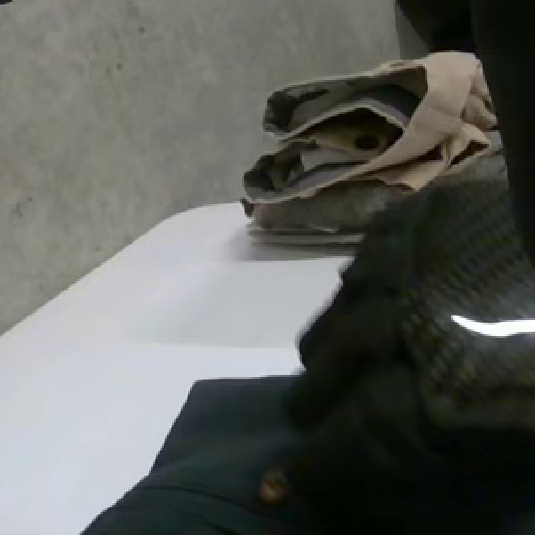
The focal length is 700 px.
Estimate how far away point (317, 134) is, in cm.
58.9
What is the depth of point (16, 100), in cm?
77.4
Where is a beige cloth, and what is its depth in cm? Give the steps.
Location: (399, 125)
Edge pixels: (354, 75), (374, 179)
Size in pixels = sqrt((374 - 354)^2 + (179 - 75)^2) = 106 px
Real size ≈ 8.6 cm
Distance = focal length * real size / size in pixels = 700 * 8.6 / 106 = 56.8 cm
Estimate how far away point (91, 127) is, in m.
0.859
